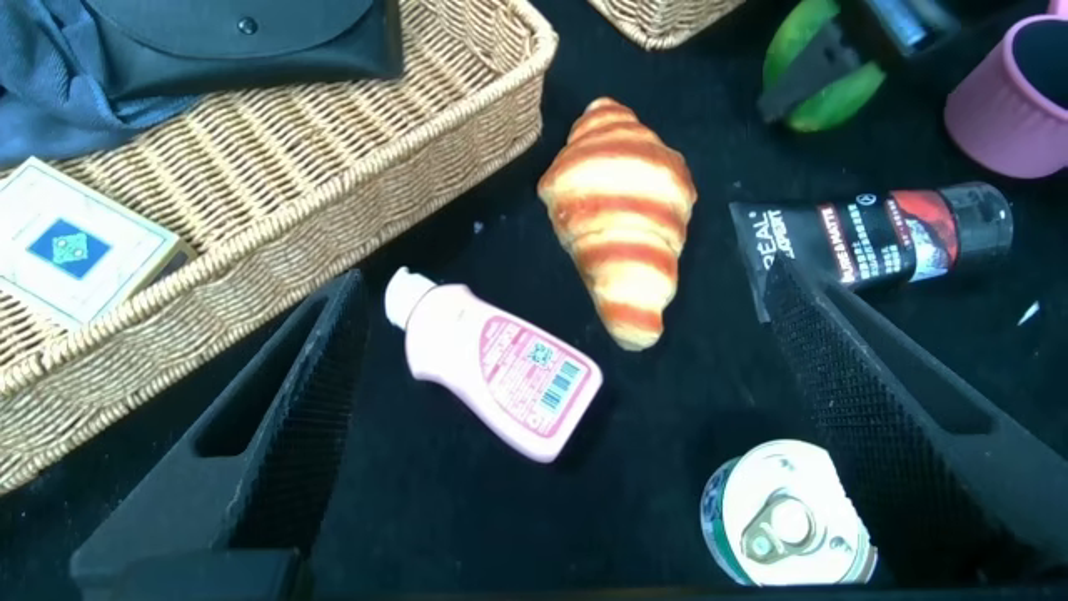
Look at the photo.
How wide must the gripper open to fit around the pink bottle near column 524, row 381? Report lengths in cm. It's about 4.5 cm across.
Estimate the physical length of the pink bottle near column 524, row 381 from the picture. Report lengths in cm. My estimate is 10.8 cm.
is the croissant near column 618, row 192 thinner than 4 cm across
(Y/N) N
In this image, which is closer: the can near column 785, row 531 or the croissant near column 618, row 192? The can is nearer.
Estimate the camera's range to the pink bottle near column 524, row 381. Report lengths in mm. The camera is 246 mm from the pink bottle near column 524, row 381.
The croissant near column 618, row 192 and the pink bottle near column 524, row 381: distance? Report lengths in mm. About 106 mm, straight-line.
